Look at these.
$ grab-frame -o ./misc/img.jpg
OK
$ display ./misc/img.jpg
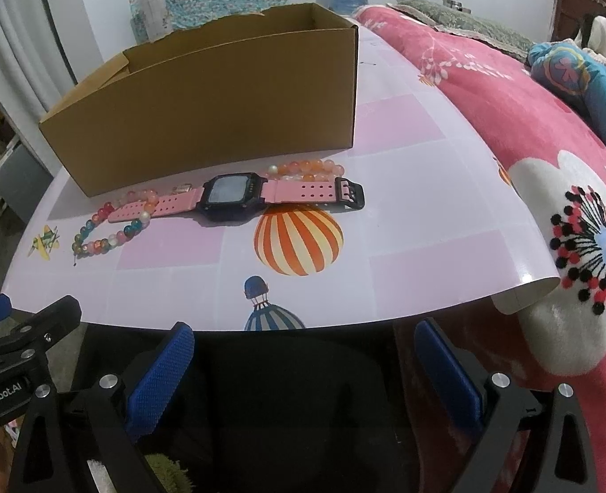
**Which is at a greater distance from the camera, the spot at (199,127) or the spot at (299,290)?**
spot at (199,127)

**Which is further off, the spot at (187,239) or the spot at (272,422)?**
spot at (187,239)

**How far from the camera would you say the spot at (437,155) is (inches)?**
8.0

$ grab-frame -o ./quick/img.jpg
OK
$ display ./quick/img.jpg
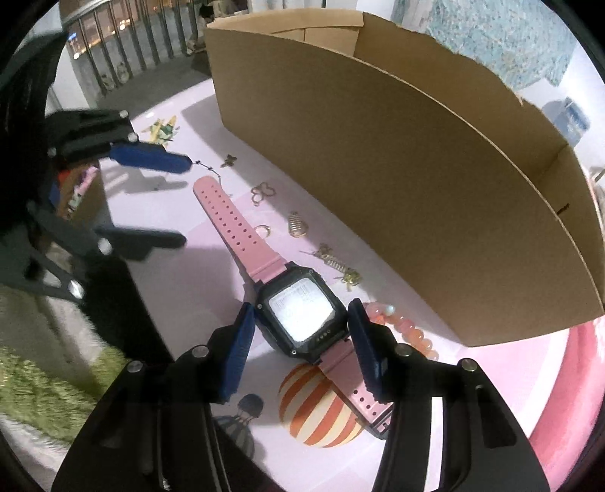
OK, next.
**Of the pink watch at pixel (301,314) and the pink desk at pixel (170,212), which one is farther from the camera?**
pink desk

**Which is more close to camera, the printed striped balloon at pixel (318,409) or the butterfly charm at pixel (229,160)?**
printed striped balloon

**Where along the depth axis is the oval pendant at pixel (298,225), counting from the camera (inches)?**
6.8

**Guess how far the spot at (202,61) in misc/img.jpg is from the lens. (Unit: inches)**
5.9

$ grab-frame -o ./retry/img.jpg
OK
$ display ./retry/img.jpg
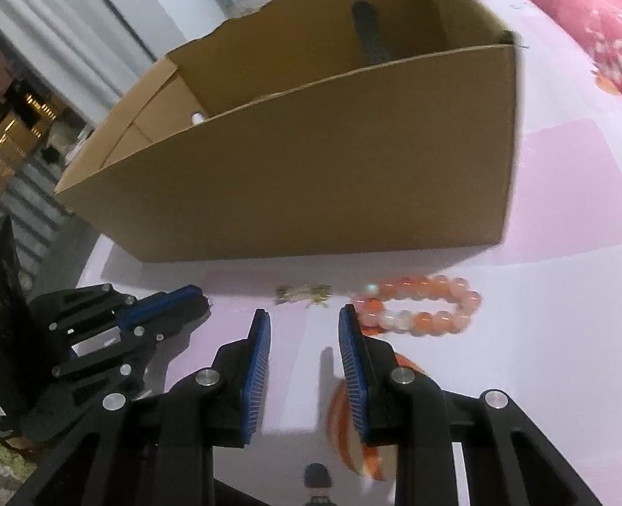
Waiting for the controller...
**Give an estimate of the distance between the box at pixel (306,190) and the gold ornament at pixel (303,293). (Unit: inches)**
2.8

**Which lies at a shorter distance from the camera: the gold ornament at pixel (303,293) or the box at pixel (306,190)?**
box

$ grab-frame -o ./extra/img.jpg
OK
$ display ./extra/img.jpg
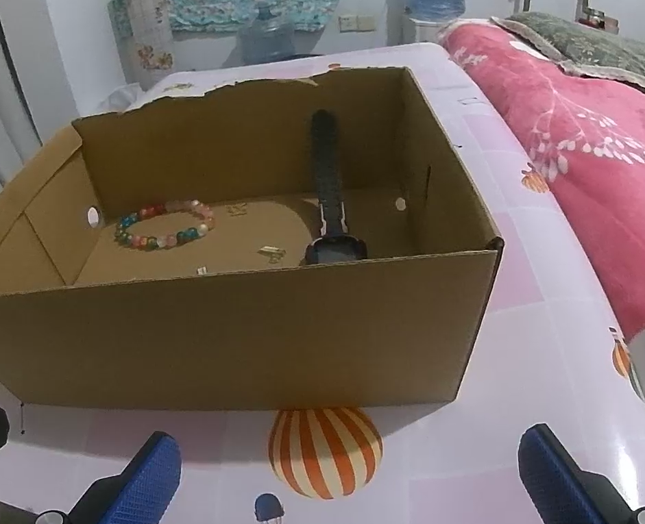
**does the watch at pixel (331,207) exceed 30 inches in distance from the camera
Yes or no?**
no

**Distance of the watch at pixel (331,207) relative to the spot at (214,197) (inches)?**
4.7

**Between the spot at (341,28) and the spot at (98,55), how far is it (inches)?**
45.8

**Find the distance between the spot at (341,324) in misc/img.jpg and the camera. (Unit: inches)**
6.0

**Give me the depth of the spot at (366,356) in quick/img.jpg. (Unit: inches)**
3.3

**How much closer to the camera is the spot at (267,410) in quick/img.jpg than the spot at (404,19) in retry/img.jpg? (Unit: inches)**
3.8

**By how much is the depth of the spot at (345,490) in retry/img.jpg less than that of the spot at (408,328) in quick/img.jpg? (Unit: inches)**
1.0

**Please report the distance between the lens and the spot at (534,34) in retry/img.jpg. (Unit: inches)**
7.7

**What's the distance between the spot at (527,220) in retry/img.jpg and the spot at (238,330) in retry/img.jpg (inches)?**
7.1

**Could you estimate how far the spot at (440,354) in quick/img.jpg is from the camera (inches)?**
5.3

